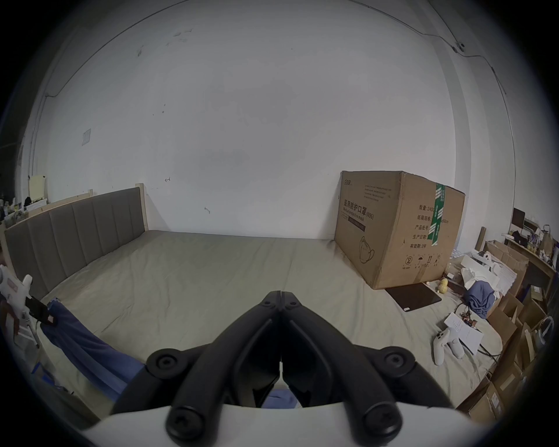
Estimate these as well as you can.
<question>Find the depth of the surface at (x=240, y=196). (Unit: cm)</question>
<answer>109.1 cm</answer>
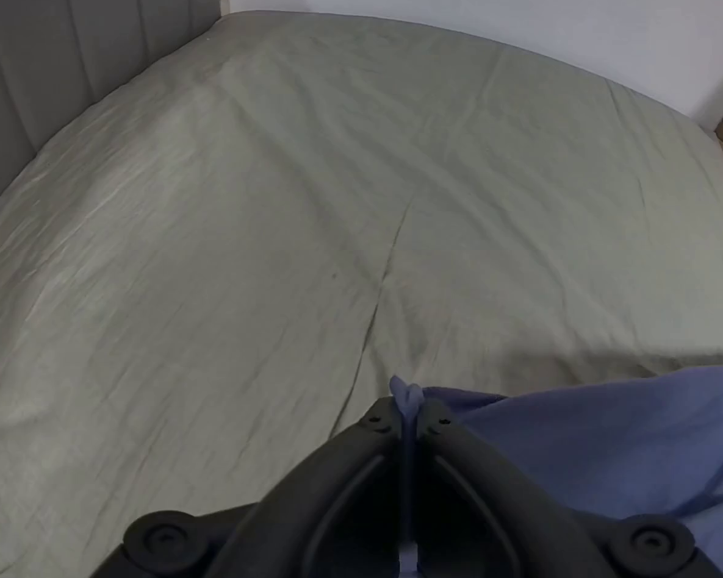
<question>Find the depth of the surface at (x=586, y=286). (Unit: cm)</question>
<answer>26.7 cm</answer>
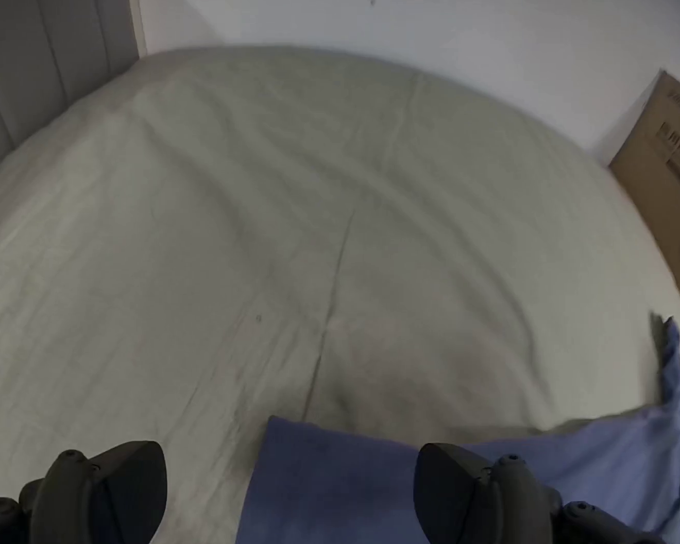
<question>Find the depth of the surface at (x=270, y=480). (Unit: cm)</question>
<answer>10.7 cm</answer>
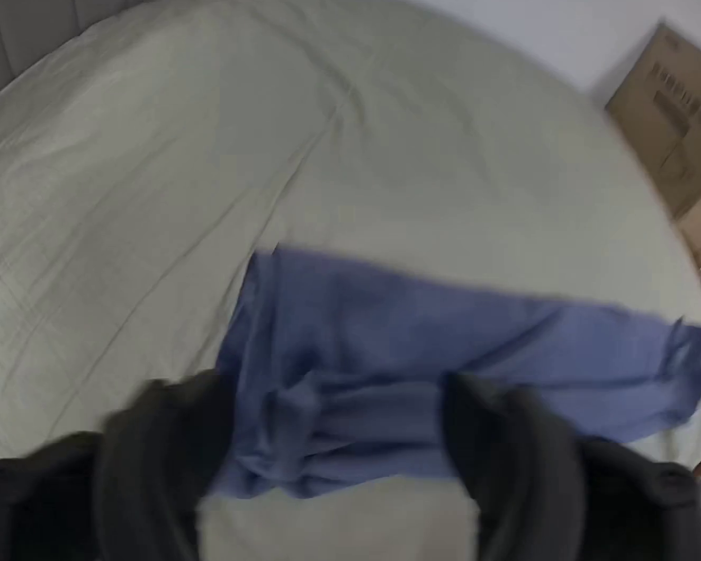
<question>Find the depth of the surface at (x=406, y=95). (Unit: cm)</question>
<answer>33.9 cm</answer>
